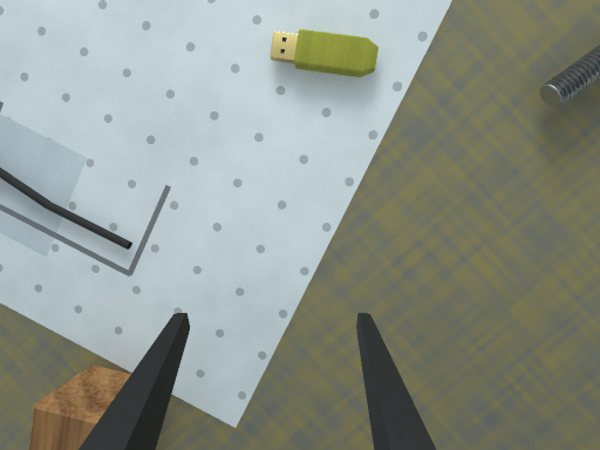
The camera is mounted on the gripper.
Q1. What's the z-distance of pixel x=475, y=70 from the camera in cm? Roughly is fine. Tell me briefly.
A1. It's roughly 17 centimetres from the lens.

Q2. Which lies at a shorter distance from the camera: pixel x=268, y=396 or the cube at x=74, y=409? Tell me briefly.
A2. It's the cube at x=74, y=409.

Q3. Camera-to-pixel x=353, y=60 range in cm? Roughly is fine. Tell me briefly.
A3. Somewhere near 16 centimetres.

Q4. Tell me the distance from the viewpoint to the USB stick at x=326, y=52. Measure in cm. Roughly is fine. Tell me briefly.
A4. 16 centimetres or so.

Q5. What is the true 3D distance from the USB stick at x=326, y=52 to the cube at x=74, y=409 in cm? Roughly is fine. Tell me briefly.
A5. Estimated: 20 centimetres.

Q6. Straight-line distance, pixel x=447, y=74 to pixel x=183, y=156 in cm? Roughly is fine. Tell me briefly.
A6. They're about 13 centimetres apart.

